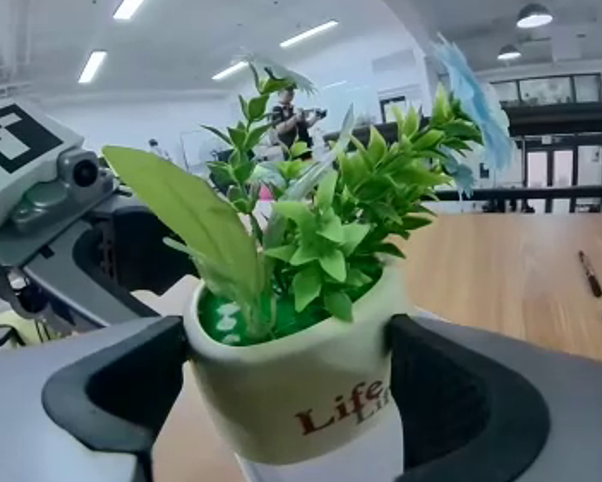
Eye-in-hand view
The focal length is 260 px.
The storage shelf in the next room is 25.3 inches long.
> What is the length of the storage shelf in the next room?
The storage shelf in the next room is 25.3 inches long.
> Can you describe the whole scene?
A gripper with black fingers holds a pale pot of green leafy plants with light blue flowers above a wooden table. Behind it is a bright indoor room with white walls, ceiling lights and a person standing in the background. A black-and-white marker is on a device at the left, and a dark pen-like object lies on the table at the right.
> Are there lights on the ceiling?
Yes, there are.
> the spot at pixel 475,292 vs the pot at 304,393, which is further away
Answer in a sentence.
The spot at pixel 475,292, it's more distant.
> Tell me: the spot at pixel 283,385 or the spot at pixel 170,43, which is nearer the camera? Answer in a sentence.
The spot at pixel 283,385 sits closer.
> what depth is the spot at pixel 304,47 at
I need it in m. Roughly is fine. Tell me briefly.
4.8 m or so.
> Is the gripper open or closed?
Closed around a pot
